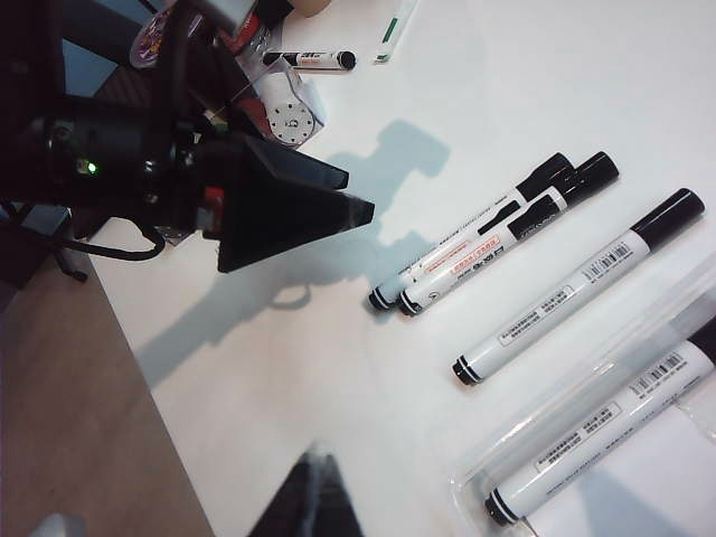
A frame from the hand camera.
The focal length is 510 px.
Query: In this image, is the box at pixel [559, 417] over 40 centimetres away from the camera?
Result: no
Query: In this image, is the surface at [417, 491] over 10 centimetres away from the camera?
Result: yes
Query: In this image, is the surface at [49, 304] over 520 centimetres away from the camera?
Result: no
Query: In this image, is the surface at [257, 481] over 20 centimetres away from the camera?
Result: yes
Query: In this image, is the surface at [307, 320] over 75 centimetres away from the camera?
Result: no
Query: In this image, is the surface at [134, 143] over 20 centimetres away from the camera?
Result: yes
